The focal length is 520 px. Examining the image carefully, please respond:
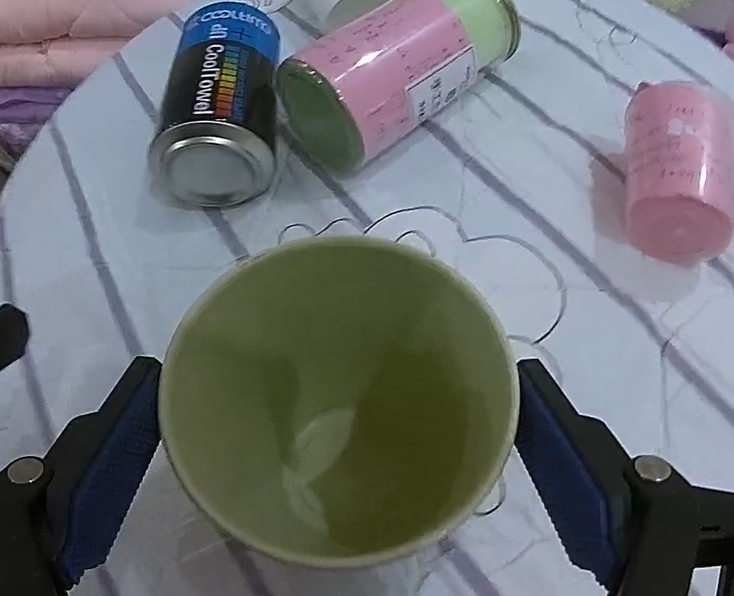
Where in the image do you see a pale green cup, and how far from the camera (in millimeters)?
(340, 412), 182 millimeters

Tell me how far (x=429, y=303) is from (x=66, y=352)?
189 mm

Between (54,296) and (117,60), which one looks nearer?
(54,296)

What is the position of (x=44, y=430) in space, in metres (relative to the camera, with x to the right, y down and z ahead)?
(-0.149, 0.068, 0.205)

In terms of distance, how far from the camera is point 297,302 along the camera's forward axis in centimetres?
14.0

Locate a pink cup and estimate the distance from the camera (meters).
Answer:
(684,169), 0.190 meters

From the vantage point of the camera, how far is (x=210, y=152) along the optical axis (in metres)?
0.23

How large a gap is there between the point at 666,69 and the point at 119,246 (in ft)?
1.21

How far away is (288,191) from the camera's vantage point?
26.6 cm

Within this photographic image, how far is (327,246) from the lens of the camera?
5.07 inches

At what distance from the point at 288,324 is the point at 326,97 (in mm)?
128

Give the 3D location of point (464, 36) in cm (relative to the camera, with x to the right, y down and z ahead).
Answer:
(5.3, -13.5, 24.3)

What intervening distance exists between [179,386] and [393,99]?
0.18 meters

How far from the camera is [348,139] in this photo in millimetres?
237

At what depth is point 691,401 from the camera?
19.2 centimetres

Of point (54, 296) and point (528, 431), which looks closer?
point (528, 431)

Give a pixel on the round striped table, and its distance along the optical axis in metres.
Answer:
[637,329], 0.211 metres

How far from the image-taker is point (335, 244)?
12.9cm

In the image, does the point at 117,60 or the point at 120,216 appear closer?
the point at 120,216

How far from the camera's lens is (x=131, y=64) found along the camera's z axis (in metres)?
0.34
